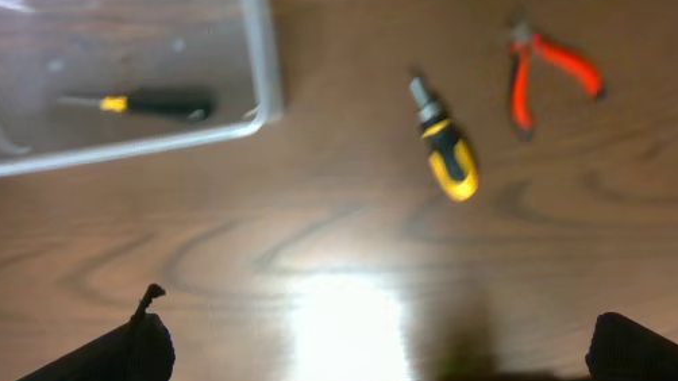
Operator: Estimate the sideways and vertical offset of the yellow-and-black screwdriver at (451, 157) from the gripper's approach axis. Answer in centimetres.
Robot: right by 6.1 cm, down by 5.9 cm
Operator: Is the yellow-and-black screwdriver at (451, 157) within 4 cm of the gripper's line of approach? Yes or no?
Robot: no
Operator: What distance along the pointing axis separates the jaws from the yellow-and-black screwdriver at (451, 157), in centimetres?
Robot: roughly 27.6 cm
